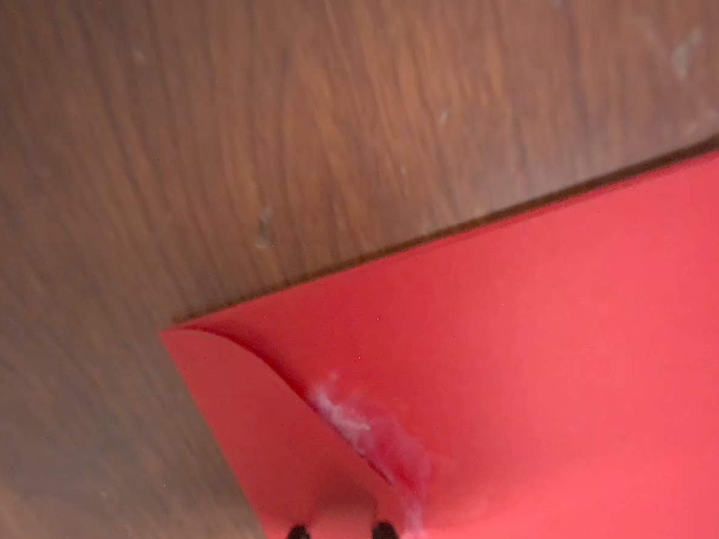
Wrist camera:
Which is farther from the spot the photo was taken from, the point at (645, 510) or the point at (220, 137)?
the point at (645, 510)
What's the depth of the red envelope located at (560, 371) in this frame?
about 86 mm
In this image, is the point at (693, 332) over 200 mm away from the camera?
no
